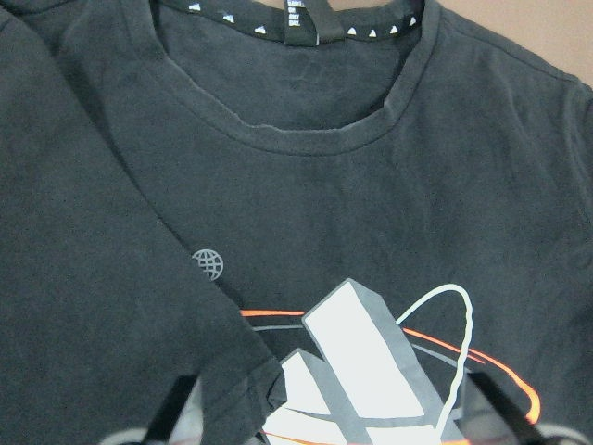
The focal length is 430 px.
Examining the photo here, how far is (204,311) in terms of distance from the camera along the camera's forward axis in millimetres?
224

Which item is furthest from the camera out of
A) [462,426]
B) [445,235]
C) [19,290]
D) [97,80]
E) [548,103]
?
[548,103]

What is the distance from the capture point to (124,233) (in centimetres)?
23.0

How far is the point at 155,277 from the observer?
22.4 centimetres

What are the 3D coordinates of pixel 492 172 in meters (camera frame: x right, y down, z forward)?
(0.144, -0.038, 0.317)

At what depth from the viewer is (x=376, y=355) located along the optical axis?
0.249m

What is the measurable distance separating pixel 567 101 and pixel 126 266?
1.195 feet

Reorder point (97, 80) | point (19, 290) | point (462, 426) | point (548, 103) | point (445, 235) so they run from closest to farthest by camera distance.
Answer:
point (462, 426) → point (19, 290) → point (97, 80) → point (445, 235) → point (548, 103)

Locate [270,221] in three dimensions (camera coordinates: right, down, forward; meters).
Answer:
(-0.016, -0.002, 0.260)

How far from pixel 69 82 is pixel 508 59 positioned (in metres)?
0.324

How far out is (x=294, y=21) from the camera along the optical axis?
0.296 meters

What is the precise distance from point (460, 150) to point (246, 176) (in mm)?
160

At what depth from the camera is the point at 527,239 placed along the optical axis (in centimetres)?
31.4

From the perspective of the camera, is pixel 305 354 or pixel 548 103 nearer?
pixel 305 354

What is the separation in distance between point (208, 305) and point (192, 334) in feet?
0.054

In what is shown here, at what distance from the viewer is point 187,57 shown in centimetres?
27.8

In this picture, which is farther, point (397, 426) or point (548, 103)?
point (548, 103)

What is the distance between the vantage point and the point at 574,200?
1.091ft

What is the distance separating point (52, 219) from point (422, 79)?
26.4 centimetres

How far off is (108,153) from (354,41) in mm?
192

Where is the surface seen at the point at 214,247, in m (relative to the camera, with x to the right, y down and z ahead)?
(-0.047, 0.012, 0.245)

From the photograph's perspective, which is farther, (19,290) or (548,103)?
(548,103)

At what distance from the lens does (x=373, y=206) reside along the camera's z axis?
0.930 ft
